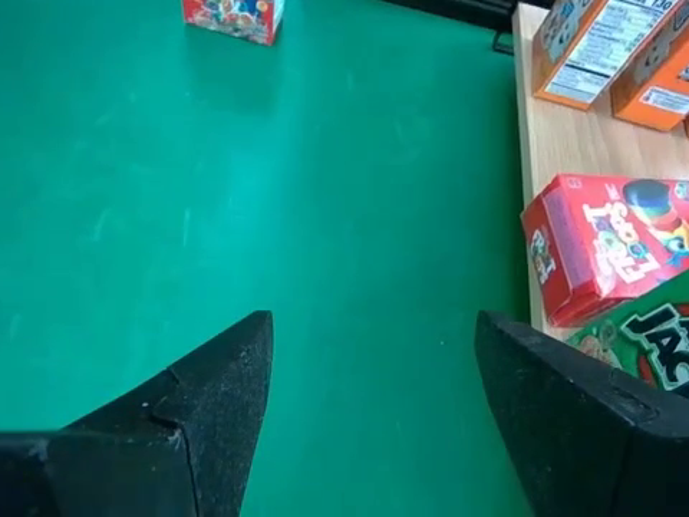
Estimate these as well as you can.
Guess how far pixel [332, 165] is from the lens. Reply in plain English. From where the picture was taken, pixel [332, 165] is about 33 cm away.
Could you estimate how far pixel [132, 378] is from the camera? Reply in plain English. The camera depth at pixel [132, 378] is 24 cm.
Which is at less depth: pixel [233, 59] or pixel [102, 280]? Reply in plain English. Looking at pixel [233, 59] and pixel [102, 280], what sits nearer the lens is pixel [102, 280].
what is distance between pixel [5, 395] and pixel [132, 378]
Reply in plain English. As the crow flies, pixel [5, 395] to pixel [132, 378] is 6 cm.
